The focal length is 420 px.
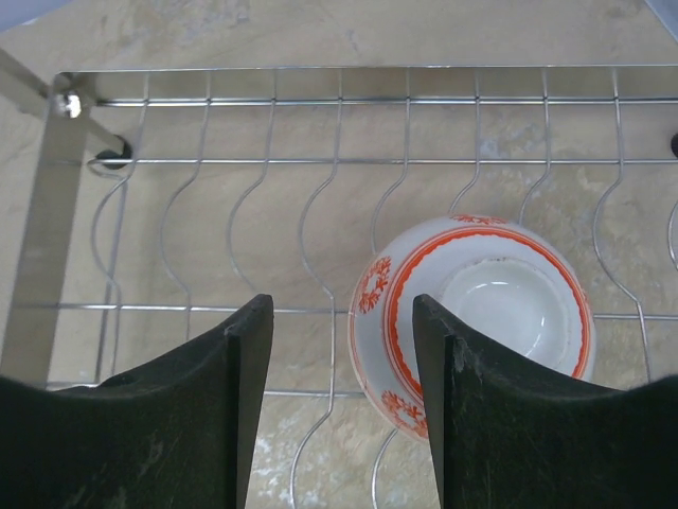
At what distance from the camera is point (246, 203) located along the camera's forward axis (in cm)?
27.5

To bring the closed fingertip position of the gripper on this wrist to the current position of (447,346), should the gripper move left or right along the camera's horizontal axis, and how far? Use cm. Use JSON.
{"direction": "right", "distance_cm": 2.5}

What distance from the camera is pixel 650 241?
257mm

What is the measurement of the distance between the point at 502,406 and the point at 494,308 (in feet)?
0.316

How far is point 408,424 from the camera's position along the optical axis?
0.516 ft

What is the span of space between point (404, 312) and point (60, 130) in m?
0.203

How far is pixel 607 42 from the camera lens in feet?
0.945

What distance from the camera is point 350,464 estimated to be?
0.239m

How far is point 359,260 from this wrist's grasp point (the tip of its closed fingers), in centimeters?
11.5

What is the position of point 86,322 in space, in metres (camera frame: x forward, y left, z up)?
(0.263, 0.166, -0.040)

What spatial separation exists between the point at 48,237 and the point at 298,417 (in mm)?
165

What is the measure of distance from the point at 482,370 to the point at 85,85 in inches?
9.84

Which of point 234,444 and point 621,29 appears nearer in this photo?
point 234,444

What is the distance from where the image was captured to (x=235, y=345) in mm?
99

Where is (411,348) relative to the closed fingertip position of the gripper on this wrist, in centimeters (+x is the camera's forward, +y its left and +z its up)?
(0.5, -2.6, -1.7)

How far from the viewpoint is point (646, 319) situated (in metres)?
0.247

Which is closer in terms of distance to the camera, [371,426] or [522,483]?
[522,483]

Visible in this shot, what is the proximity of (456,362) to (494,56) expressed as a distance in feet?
0.885

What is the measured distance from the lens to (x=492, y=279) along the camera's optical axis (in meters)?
0.155

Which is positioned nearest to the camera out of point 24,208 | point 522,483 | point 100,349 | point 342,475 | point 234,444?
point 522,483

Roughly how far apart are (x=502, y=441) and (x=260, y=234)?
0.225 metres

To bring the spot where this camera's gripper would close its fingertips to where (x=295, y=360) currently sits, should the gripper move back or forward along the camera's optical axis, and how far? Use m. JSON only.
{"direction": "forward", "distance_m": 0.103}

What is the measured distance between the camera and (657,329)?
24.6 cm

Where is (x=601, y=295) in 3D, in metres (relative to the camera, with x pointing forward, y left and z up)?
(0.251, -0.156, -0.021)

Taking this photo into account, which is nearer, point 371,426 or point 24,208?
point 371,426

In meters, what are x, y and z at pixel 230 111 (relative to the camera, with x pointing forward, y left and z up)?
(0.289, 0.081, 0.103)

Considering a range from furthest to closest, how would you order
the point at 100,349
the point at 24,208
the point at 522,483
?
1. the point at 24,208
2. the point at 100,349
3. the point at 522,483
